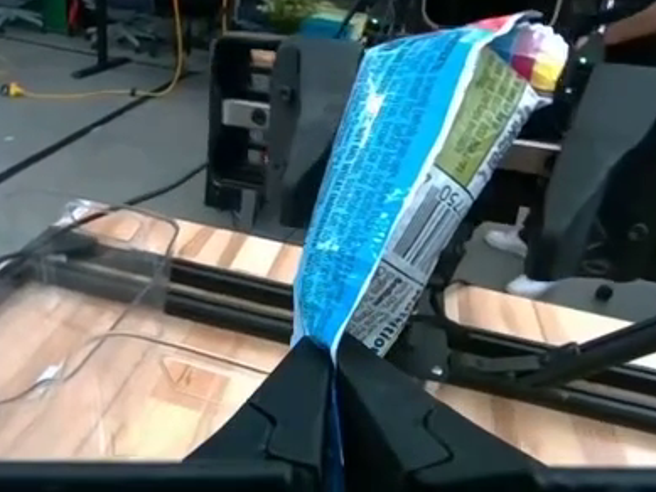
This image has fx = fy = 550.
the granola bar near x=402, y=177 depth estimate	11 cm
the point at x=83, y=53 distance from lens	424 cm
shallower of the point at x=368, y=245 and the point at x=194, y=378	The point at x=368, y=245
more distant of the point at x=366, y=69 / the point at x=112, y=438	The point at x=112, y=438
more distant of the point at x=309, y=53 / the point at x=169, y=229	The point at x=169, y=229
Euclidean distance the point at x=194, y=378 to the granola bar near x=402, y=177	39 cm
